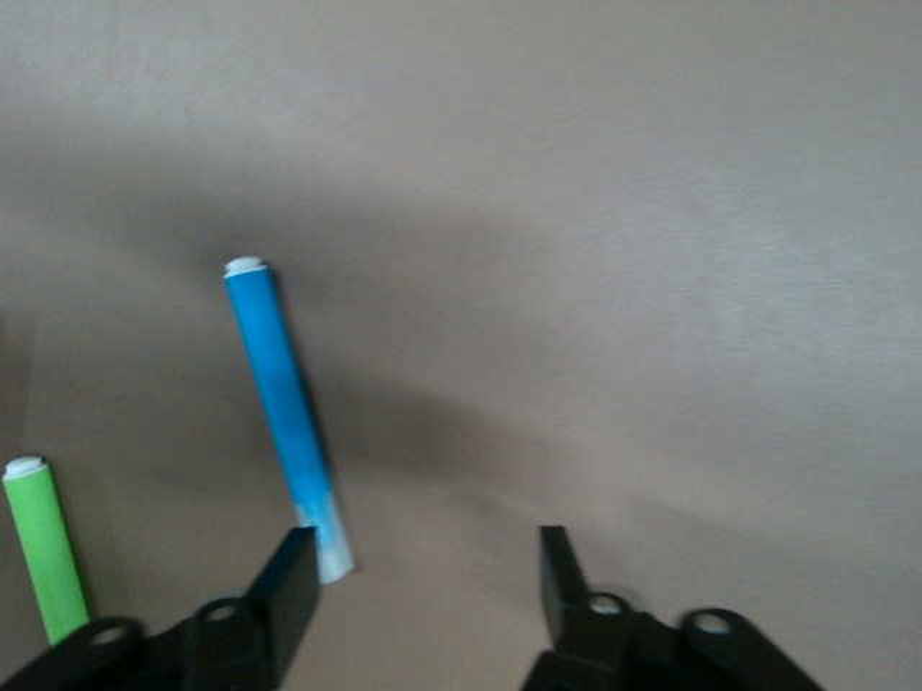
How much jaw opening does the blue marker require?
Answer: 1.5 cm
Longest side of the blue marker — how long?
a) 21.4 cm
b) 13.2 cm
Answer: b) 13.2 cm
